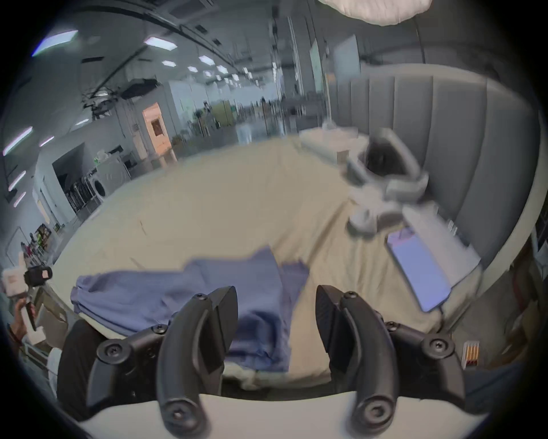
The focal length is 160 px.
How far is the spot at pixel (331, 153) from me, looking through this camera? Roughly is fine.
0.51 m.

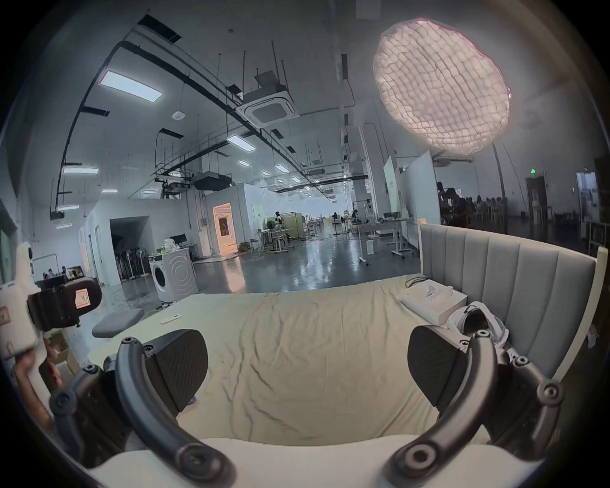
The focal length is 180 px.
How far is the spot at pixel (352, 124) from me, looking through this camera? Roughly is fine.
5.83 m.

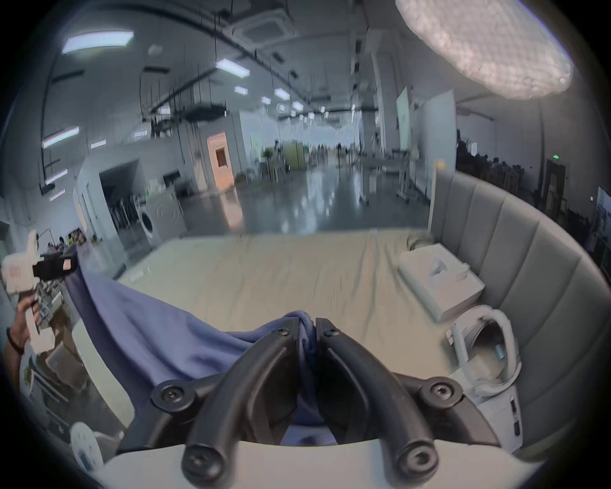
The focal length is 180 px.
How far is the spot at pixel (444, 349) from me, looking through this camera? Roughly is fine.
0.33 m.

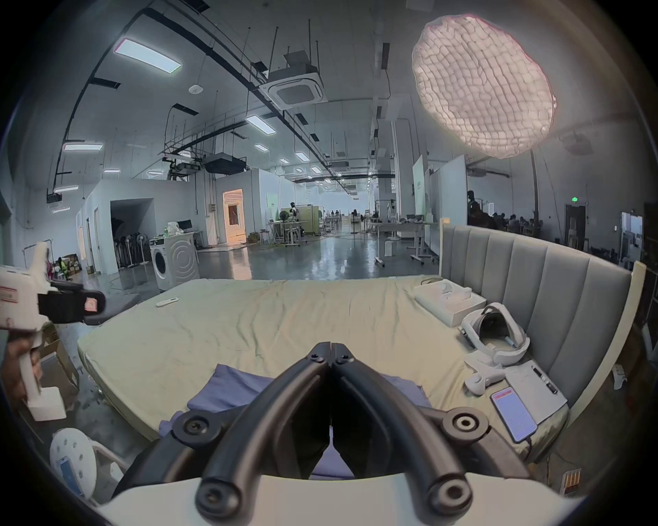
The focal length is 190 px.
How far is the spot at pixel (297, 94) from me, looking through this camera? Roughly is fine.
2.62 m.

